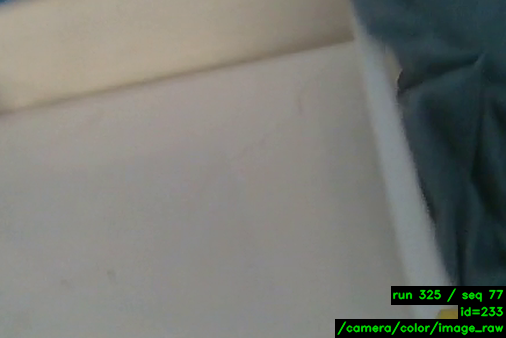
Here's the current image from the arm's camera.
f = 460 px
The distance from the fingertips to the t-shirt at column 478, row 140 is 0.23 m.
